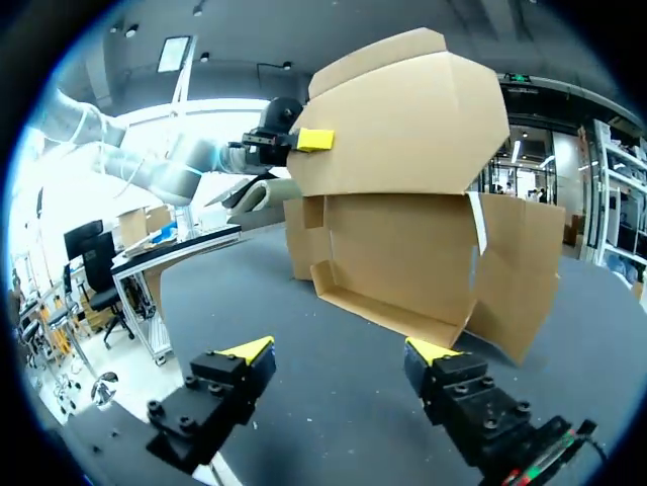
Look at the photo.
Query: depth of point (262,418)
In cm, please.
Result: about 12.0 cm
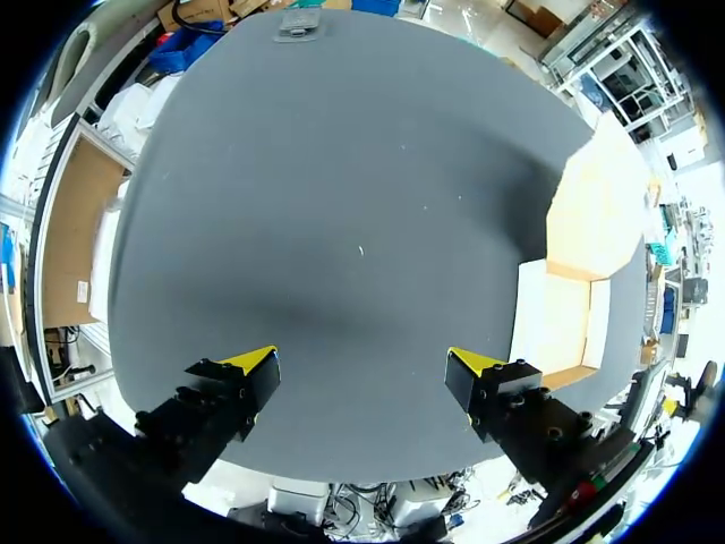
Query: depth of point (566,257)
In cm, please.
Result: about 18.5 cm
